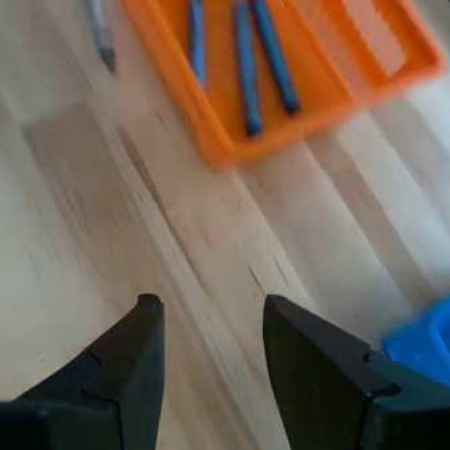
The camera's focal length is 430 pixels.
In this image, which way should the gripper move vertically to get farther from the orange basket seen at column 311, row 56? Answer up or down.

down

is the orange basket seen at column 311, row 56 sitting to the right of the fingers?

yes

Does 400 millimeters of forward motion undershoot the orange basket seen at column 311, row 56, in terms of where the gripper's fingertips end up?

no

